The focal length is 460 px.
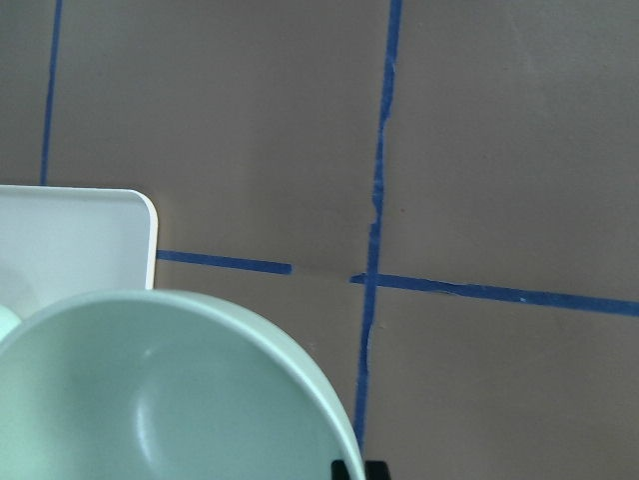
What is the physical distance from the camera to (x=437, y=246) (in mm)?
361

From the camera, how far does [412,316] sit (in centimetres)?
36.6

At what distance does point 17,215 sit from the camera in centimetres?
54.3

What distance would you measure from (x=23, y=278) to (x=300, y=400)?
1.588 ft

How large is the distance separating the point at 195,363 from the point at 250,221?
0.246 m

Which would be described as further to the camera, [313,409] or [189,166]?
[189,166]

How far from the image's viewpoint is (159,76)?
0.475m

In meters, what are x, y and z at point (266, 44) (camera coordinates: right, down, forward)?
(-0.051, -0.180, 0.429)

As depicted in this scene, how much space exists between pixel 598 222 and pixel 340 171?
0.196 metres

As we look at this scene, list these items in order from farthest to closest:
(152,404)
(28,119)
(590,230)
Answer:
(28,119) → (590,230) → (152,404)

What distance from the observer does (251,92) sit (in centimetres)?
43.2

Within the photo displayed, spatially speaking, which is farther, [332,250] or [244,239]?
[244,239]

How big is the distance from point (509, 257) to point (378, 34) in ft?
0.693

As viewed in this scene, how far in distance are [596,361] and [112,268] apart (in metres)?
0.444

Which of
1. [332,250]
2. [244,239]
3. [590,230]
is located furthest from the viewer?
[244,239]

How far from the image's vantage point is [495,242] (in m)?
0.346

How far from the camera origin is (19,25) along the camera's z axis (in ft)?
1.843

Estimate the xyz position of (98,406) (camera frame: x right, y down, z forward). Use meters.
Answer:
(-0.091, 0.069, 0.189)

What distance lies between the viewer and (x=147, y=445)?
0.192 meters

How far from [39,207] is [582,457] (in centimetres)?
57.8

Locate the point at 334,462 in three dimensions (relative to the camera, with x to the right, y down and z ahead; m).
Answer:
(0.005, 0.080, 0.165)

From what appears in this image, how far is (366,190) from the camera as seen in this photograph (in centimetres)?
38.5

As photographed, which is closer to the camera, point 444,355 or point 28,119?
point 444,355
